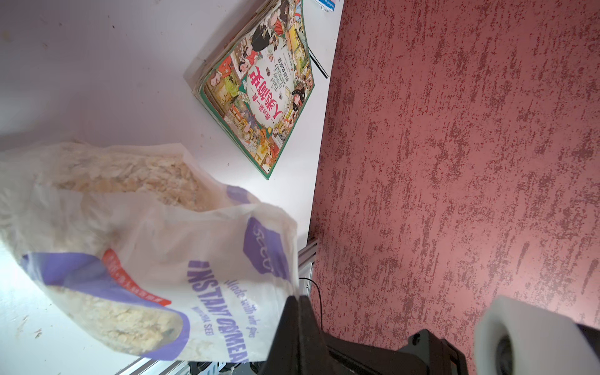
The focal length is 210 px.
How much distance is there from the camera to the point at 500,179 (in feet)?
1.40

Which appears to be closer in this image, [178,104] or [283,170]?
[178,104]

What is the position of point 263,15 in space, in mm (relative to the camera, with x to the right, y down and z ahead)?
(-44, -205, 269)

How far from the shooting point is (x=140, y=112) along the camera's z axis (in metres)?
0.20

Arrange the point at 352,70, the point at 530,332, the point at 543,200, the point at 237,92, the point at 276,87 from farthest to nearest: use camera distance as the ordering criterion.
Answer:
the point at 352,70 > the point at 543,200 > the point at 276,87 > the point at 237,92 > the point at 530,332

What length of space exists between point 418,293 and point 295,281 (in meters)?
0.56

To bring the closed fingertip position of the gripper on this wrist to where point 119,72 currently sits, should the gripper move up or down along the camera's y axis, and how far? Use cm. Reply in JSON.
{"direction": "up", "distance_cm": 14.3}

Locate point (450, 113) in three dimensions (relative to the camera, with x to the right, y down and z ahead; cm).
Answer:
(33.3, -14.9, 46.1)

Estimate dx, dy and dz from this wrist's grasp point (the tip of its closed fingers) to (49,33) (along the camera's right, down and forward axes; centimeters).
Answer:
(-17.4, -15.1, 5.2)

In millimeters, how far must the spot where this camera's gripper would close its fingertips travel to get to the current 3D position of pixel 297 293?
6

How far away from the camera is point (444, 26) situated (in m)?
0.46

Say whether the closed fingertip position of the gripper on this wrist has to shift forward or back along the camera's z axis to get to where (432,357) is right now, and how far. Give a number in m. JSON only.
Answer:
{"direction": "forward", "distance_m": 0.026}

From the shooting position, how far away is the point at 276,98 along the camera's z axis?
0.35 meters

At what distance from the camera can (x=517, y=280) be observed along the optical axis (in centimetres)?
42.6

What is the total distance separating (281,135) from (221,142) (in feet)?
0.43

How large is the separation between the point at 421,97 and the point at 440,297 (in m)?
0.44

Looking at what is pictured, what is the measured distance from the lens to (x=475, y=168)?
44.6 centimetres

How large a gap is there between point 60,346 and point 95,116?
189mm

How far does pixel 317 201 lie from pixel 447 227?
12.91 inches

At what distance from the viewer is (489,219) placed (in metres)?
0.44

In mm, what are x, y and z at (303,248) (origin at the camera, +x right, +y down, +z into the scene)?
(15, 160, 582)

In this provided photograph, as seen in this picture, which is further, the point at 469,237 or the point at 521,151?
the point at 469,237

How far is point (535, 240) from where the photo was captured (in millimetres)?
407

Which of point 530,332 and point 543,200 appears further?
point 543,200

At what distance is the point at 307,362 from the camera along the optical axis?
0.197ft

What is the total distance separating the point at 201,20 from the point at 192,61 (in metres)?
0.04

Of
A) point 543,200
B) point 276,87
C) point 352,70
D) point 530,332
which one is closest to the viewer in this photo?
point 530,332
